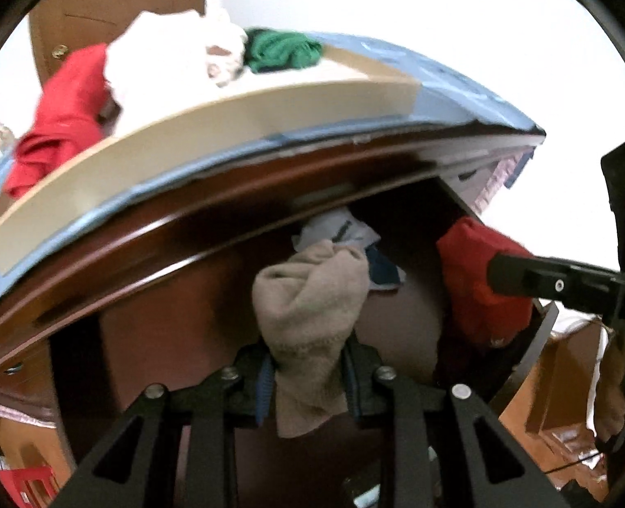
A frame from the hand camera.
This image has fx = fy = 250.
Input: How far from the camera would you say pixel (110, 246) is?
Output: 0.100 m
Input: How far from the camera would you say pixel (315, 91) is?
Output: 0.125 m
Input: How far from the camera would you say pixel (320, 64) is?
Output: 0.225 m
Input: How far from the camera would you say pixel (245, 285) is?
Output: 0.239 m
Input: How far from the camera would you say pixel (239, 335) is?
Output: 0.213 m
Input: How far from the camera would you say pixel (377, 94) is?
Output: 0.146 m
